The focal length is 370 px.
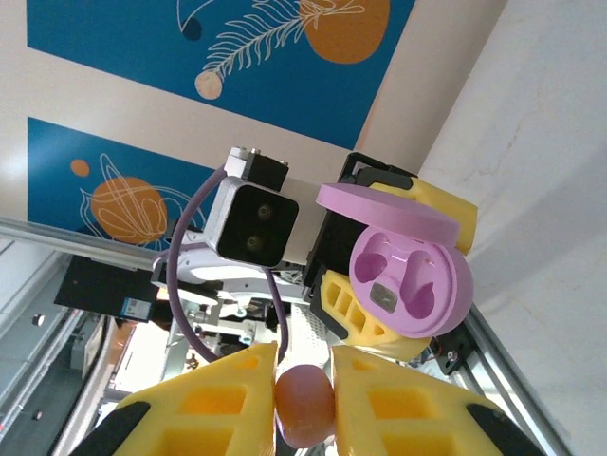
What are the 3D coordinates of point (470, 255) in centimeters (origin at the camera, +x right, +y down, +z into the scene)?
(24.6, 3.9, 53.9)

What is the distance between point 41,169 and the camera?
73.6 centimetres

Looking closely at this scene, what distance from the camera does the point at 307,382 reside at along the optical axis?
3.31 inches

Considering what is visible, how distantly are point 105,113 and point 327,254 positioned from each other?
65.2 centimetres

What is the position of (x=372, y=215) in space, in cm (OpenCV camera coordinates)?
(2.4, -0.4, 12.8)

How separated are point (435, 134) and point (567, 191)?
1.265 feet

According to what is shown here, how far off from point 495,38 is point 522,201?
314 mm

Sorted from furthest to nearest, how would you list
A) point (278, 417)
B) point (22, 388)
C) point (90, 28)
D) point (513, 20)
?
point (22, 388) → point (90, 28) → point (513, 20) → point (278, 417)

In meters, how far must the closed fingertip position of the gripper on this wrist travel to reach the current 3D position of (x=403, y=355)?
0.08

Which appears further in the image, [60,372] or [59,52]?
[60,372]

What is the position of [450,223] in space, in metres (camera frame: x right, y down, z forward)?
(0.051, -0.001, 0.127)

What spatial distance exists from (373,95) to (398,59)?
0.252ft

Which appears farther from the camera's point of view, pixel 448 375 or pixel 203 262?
pixel 448 375

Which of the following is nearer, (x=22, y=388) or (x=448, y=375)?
(x=448, y=375)

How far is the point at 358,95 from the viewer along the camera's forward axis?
2.344 feet

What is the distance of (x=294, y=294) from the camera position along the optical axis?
20.69 inches

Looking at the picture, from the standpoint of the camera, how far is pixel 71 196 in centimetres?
76.8

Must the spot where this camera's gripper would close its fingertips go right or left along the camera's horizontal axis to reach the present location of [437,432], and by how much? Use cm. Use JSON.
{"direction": "right", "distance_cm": 2.0}

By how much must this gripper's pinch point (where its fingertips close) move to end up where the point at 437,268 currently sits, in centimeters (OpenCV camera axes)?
(4.8, -1.9, 4.1)

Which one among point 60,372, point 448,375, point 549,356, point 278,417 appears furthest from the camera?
point 60,372

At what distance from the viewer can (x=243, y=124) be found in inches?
28.57

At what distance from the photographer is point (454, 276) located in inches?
5.04

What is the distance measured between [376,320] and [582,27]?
1.674ft

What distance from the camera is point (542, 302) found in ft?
1.34

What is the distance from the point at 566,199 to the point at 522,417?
242 mm

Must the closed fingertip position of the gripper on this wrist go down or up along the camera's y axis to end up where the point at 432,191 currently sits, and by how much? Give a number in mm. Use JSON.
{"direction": "up", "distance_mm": 50}

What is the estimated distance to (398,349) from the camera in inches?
6.21
